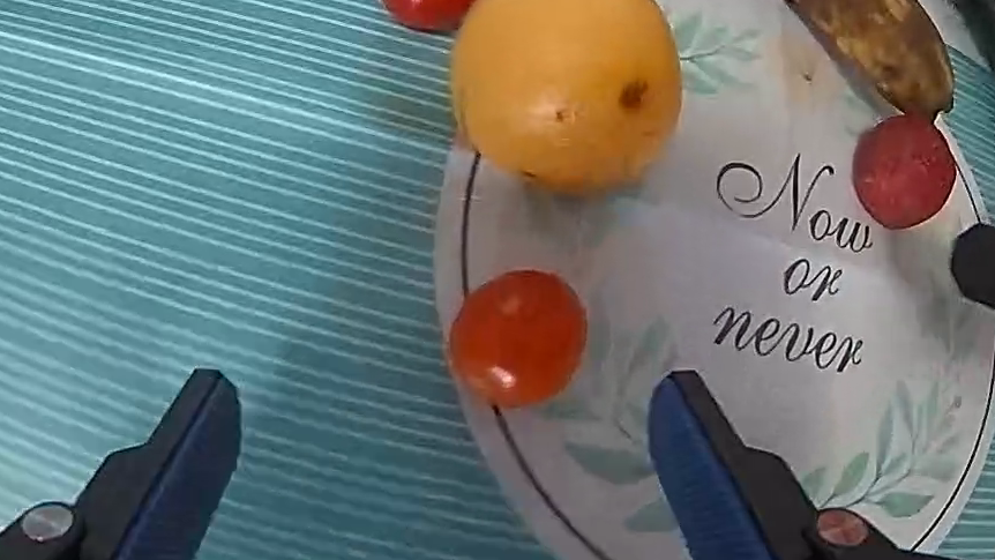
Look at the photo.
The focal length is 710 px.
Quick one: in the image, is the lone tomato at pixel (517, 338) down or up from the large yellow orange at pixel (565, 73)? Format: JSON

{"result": "down"}

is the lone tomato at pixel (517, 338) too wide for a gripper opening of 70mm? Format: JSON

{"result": false}

